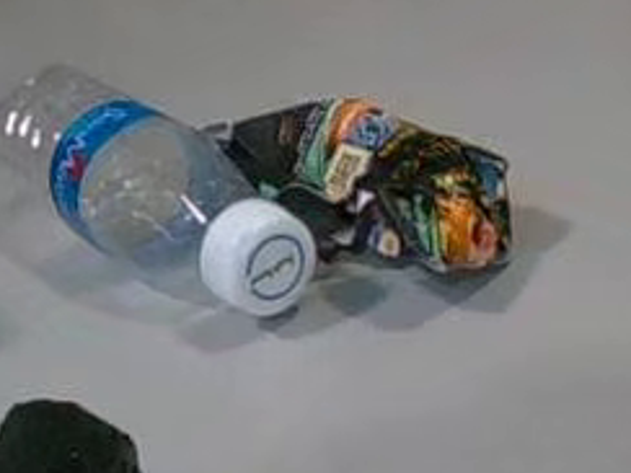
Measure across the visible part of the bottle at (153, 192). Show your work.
True span ≈ 4.6 cm
Endpoints: (112, 255), (196, 130)
Span in pixels = √((196 - 112)² + (255 - 130)²) = 151 px
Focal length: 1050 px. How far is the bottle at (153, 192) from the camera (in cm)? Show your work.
Depth = focal length · true span / span in pixels = 1050 · 4.6 / 151 = 32.0 cm
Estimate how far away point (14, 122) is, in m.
0.35
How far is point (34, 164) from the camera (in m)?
0.34
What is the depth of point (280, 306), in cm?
29.0
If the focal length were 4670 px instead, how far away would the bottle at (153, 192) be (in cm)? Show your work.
Depth = focal length · true span / span in pixels = 4670 · 4.6 / 151 = 142.3 cm
